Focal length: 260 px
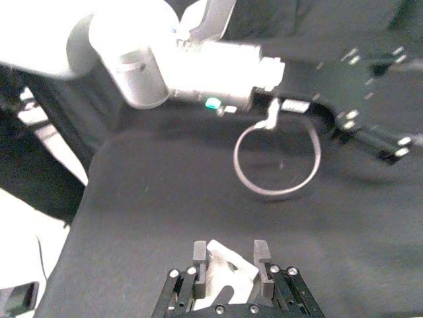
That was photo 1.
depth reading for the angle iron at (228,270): 180mm.
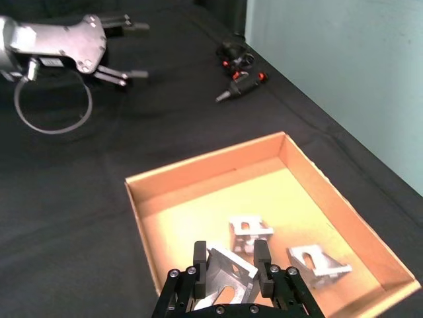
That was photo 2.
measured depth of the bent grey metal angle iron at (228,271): 158mm.
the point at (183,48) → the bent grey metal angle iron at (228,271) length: 497mm.
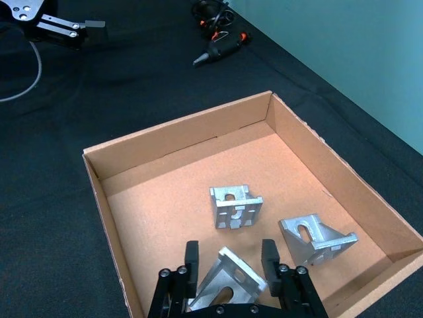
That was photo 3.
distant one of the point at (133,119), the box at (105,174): The point at (133,119).
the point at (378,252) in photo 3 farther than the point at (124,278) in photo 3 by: 53mm.
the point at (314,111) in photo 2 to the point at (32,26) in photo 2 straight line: 405mm.
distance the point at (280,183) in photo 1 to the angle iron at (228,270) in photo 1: 140mm.
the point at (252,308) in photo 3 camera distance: 101mm.
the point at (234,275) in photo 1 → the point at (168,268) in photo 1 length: 79mm.
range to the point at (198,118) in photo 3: 262mm.
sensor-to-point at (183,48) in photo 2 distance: 547mm.
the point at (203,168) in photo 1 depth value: 317mm.
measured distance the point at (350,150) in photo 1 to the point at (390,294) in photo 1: 170mm.
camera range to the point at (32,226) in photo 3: 219mm.
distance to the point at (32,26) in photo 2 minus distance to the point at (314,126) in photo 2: -106mm.
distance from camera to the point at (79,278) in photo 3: 196mm.
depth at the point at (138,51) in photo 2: 526mm.
